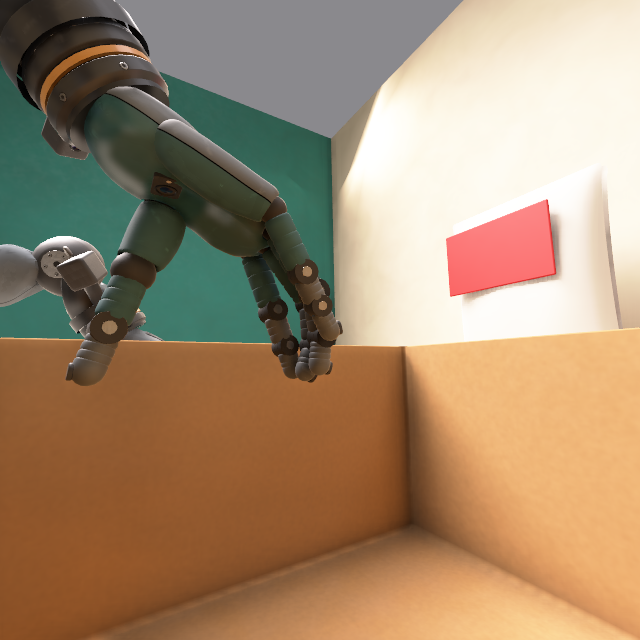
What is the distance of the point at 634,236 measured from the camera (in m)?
1.340

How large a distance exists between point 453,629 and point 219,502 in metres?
0.203

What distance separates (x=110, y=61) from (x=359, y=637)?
0.373m

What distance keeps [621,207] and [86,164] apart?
115.21 inches

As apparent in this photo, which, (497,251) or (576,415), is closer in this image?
(576,415)

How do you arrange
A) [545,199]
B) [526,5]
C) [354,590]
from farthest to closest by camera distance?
[526,5]
[545,199]
[354,590]

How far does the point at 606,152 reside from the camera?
1433 mm

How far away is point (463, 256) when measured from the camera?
151.2cm

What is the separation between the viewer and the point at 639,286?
1.319 m

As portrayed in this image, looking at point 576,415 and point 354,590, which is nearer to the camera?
point 576,415

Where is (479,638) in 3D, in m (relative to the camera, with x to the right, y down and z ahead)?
(0.112, 0.224, 0.241)

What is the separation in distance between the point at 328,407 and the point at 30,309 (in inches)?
93.03

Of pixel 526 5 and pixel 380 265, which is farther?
pixel 380 265

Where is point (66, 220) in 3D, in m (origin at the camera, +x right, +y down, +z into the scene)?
(-1.587, -0.623, 2.149)

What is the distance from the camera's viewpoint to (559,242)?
3.976ft

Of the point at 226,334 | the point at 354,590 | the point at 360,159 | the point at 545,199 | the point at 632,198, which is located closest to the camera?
the point at 354,590

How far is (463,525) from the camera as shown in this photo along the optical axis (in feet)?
1.152

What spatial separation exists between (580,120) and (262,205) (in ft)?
6.487

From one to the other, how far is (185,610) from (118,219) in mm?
2545

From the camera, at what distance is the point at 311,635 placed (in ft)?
0.808

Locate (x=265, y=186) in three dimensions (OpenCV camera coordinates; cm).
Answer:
(-2.7, -6.7, 17.2)

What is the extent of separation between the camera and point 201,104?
2.705 m

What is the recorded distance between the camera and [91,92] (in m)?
0.153
